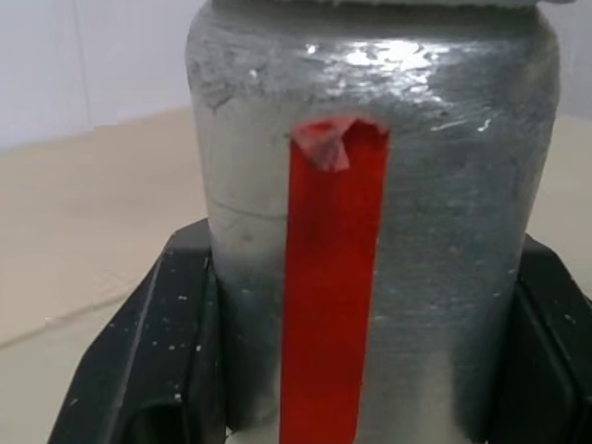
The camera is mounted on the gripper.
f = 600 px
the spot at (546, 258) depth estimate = 0.078 metres.
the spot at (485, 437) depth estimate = 0.081 metres.
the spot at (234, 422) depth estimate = 0.081 metres.
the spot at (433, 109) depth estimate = 0.058 metres.
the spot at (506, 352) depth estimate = 0.074 metres.
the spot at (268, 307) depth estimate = 0.069 metres.
